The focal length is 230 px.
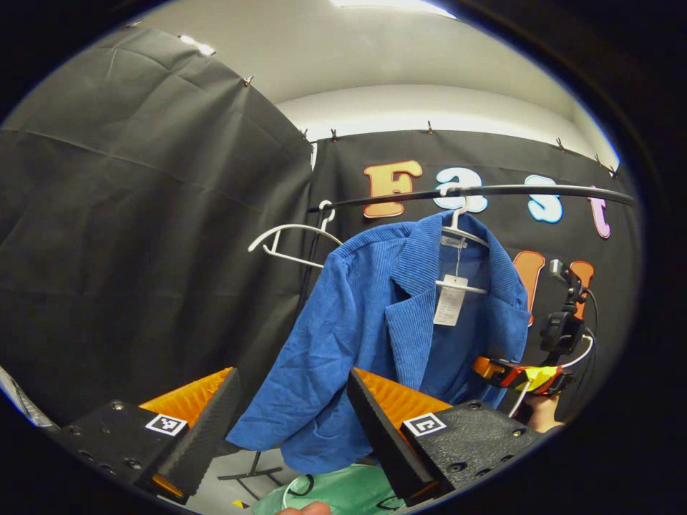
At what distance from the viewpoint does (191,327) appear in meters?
0.56

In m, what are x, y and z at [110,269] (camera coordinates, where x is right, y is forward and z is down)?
(-0.526, 0.319, 0.029)

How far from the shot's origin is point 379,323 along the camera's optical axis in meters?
0.30

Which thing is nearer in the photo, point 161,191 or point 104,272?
point 104,272

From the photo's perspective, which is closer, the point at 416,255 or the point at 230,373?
the point at 230,373

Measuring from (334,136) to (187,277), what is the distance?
1078 millimetres

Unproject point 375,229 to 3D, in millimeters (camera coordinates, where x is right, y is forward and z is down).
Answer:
(50, 347, -47)

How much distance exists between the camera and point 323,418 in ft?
0.93

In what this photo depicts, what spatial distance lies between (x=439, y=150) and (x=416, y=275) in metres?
0.87

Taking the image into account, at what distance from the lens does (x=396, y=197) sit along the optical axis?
0.44 m

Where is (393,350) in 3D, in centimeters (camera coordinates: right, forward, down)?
(6.9, 26.9, 13.4)

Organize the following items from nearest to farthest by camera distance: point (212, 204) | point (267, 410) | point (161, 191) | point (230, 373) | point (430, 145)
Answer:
point (230, 373) → point (267, 410) → point (161, 191) → point (212, 204) → point (430, 145)

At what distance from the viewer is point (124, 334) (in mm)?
344

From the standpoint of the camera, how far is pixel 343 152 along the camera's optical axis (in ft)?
3.48

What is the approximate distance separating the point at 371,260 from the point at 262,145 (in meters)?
0.76

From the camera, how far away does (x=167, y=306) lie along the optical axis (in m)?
0.48

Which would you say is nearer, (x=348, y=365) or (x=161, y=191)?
(x=348, y=365)

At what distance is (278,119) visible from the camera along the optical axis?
2.688 feet

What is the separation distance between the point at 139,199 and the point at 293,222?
0.69 metres

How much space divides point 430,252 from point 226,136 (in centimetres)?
73.6

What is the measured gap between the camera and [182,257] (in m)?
0.52

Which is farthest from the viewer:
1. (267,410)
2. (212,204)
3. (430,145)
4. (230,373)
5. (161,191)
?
(430,145)

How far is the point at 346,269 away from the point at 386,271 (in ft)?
0.19
